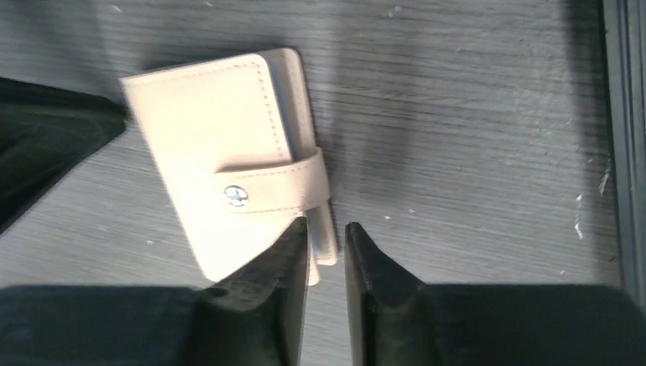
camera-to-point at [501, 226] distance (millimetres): 152
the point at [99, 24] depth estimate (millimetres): 162
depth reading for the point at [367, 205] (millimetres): 166
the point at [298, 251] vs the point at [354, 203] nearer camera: point at [298, 251]
